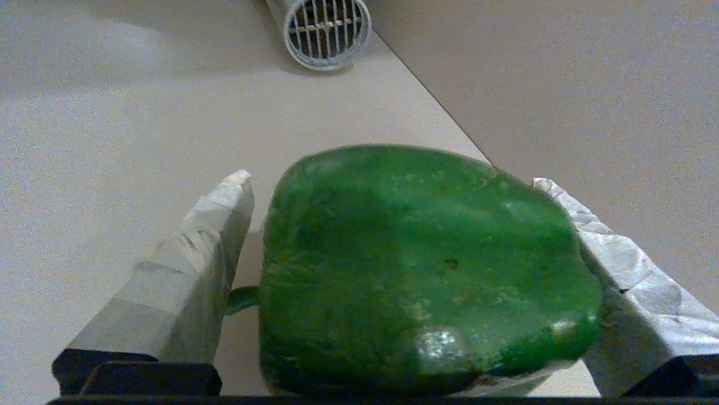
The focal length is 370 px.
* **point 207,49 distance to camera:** 25 cm
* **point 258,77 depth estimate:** 24 cm
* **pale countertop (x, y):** 113,141
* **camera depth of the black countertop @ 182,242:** not in view
